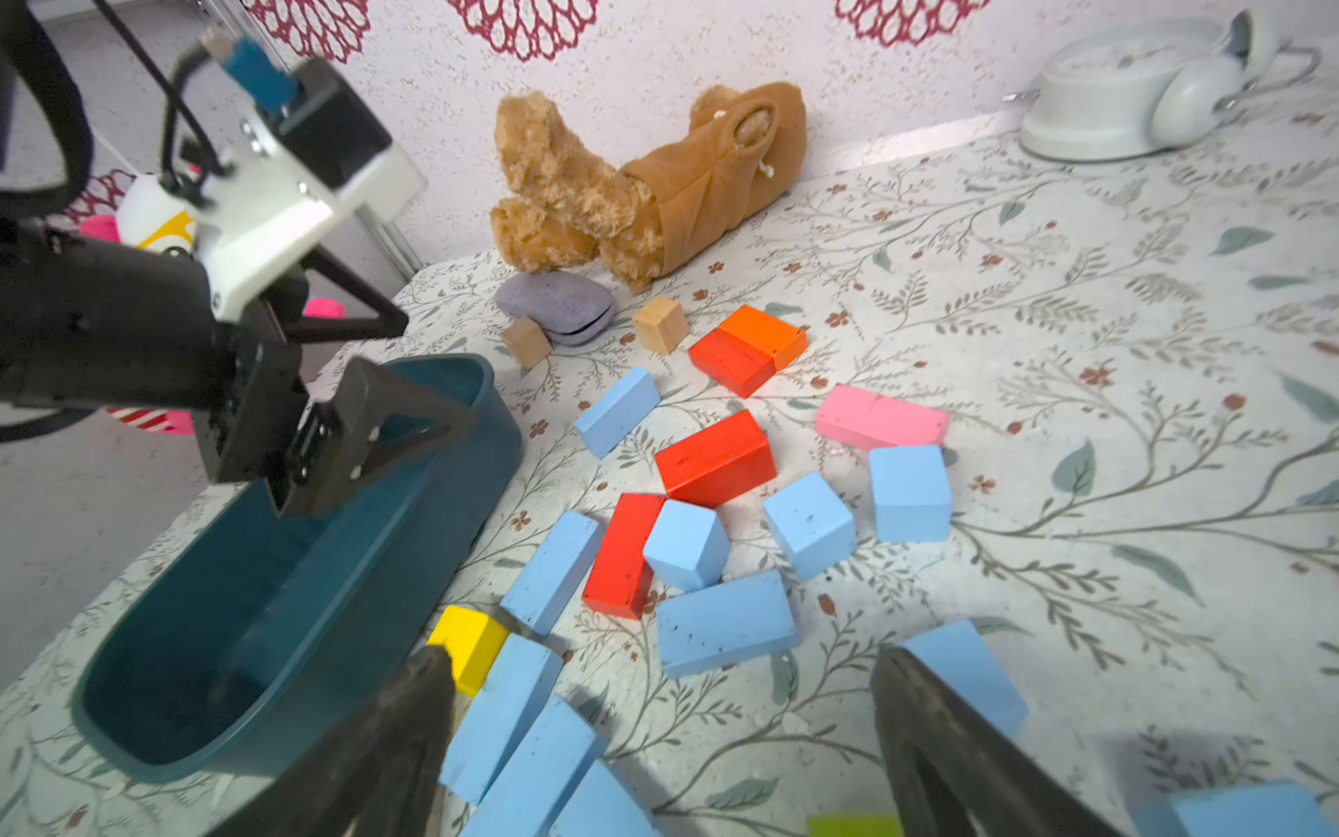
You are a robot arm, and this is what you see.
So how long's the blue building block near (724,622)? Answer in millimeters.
60 millimeters.

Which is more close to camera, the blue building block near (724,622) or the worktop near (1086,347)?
The blue building block.

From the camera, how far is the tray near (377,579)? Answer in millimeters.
242 millimeters.

